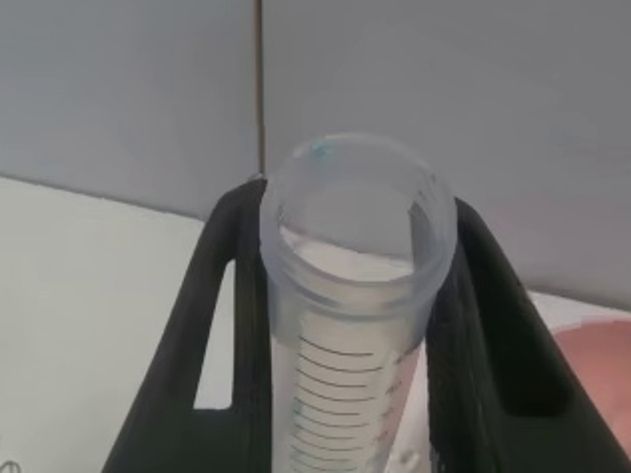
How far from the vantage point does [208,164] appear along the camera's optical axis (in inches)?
15.69

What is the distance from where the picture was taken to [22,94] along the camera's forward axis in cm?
39.1

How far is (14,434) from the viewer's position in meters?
0.339

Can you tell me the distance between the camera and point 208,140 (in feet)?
1.258

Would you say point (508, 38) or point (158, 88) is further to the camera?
point (158, 88)

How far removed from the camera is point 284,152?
0.376 meters

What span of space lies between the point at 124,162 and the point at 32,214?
3.14 inches

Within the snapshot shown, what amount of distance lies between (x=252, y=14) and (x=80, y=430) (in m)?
0.233

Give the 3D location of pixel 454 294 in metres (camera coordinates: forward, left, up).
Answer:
(0.099, -0.021, -0.009)

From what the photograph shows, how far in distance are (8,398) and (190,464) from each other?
1.075 feet

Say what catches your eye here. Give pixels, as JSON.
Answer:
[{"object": "tube", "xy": [342, 378]}]

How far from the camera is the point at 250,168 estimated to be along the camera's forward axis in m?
0.393

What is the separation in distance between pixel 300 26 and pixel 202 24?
51 millimetres

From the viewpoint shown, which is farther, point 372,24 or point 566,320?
point 566,320

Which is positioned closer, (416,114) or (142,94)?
(416,114)

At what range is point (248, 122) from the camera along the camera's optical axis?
36.5 cm

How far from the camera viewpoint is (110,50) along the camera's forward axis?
13.71 inches

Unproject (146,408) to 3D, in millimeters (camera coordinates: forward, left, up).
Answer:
(78, 21, -21)
